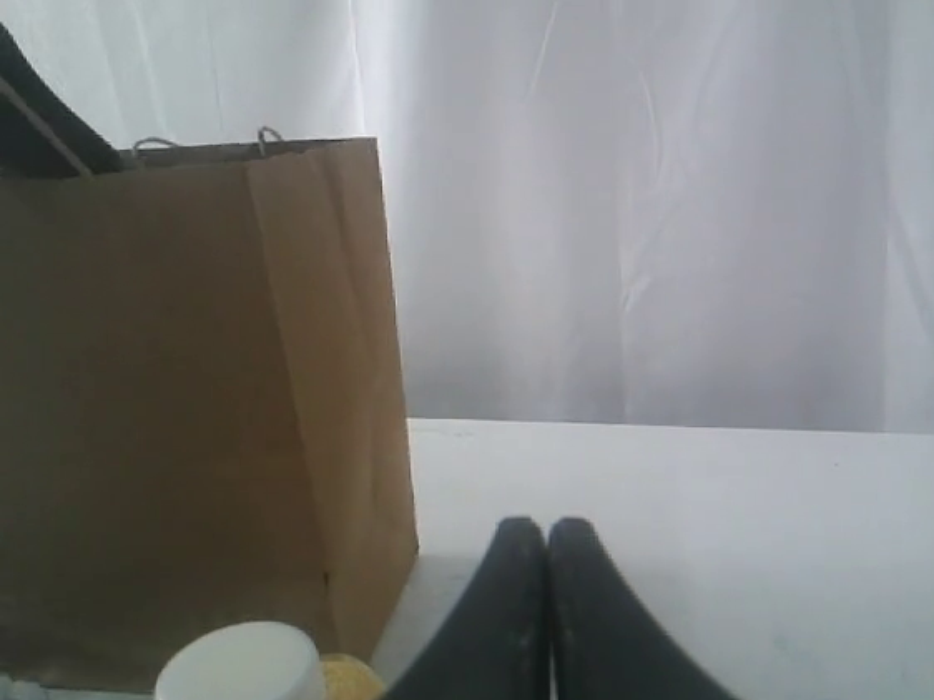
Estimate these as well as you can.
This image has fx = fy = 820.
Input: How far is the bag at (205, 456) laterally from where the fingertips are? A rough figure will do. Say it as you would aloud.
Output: Fifteen centimetres left.
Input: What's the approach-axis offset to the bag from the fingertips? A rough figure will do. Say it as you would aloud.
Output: Twenty-four centimetres.
